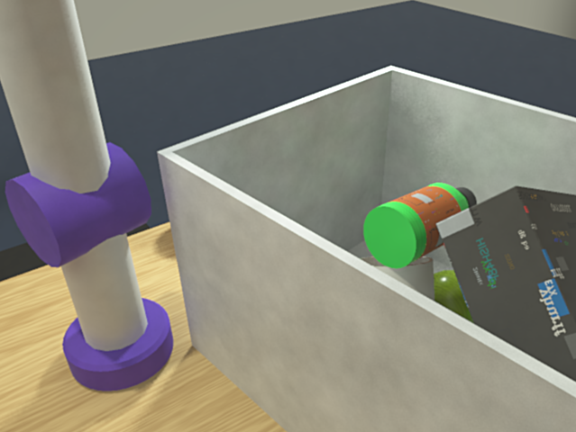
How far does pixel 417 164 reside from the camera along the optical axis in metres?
0.625

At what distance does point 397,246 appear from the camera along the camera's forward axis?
0.454m

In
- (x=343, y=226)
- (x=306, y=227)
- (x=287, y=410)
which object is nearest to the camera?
(x=287, y=410)

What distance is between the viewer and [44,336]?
22.84 inches

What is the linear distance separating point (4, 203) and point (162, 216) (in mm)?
788

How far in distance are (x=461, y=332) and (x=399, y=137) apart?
394 mm

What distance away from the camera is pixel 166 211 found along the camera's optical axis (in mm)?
2551

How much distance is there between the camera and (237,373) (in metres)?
0.502

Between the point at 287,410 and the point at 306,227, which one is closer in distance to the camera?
the point at 287,410

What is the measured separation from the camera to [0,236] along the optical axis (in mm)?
2415

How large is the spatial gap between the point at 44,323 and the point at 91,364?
129 millimetres

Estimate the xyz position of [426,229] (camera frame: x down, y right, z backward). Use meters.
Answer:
(0.011, 0.115, -0.448)

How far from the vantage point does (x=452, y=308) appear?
1.718 ft

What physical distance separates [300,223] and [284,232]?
244mm

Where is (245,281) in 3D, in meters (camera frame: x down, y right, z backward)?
(0.050, -0.032, -0.417)

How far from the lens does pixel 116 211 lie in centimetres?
44.1
